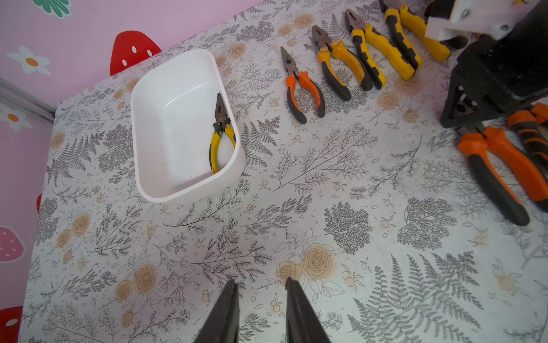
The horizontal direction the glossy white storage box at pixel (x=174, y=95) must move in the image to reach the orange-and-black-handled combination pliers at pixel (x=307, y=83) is right.
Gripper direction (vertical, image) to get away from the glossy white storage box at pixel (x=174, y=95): down.
